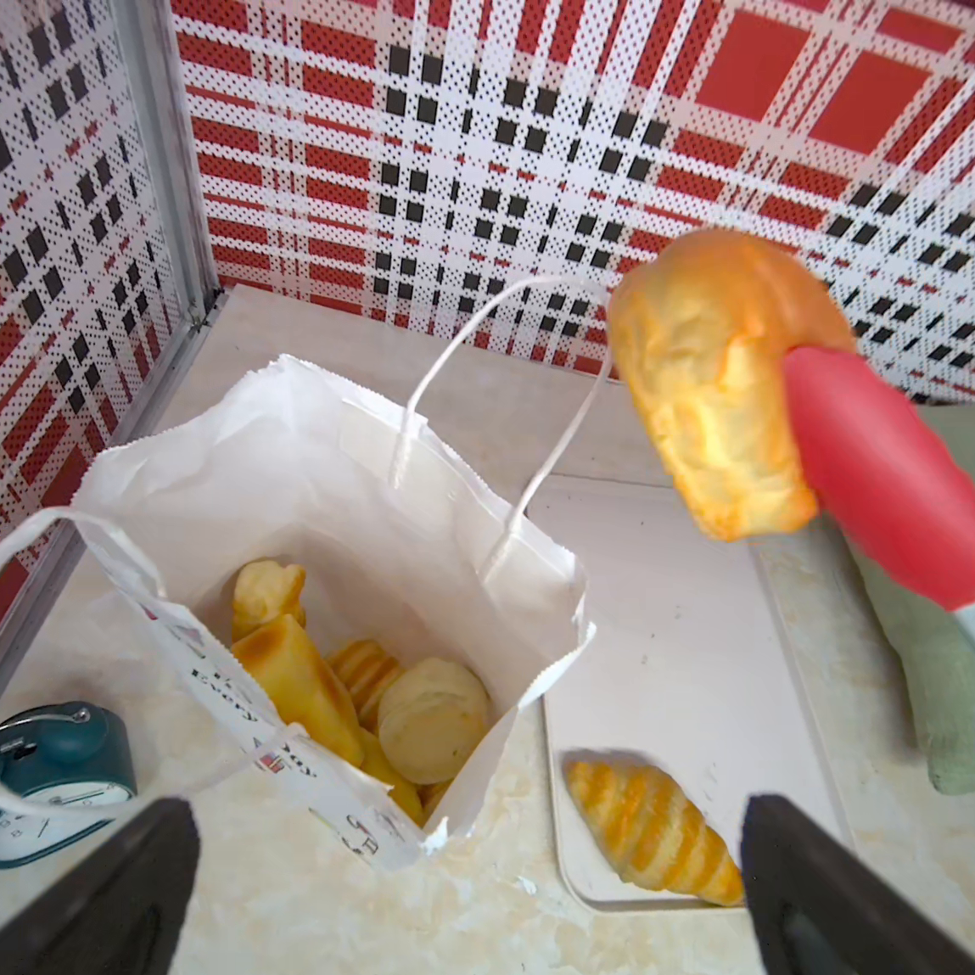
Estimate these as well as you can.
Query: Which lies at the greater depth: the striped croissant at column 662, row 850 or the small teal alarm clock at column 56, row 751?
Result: The striped croissant
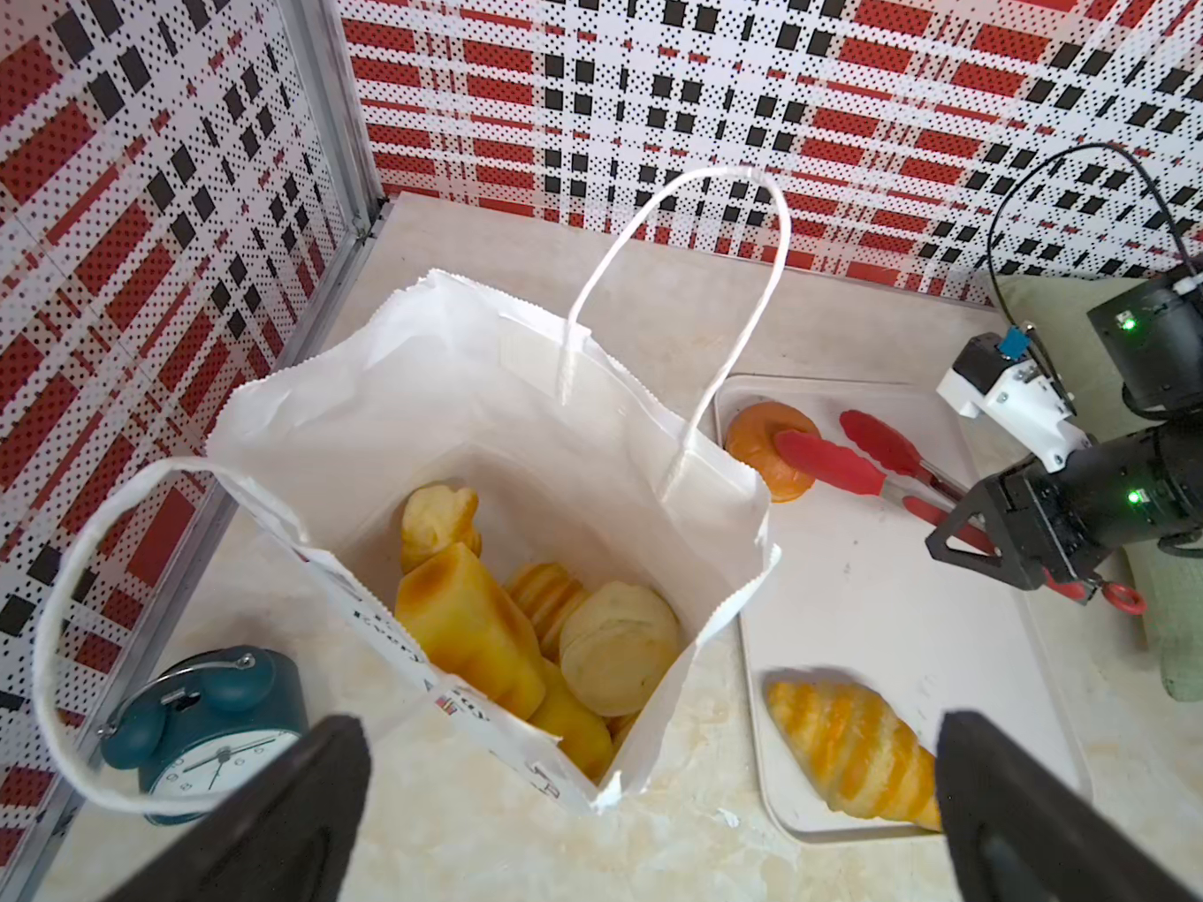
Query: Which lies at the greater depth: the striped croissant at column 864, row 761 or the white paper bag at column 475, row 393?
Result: The striped croissant
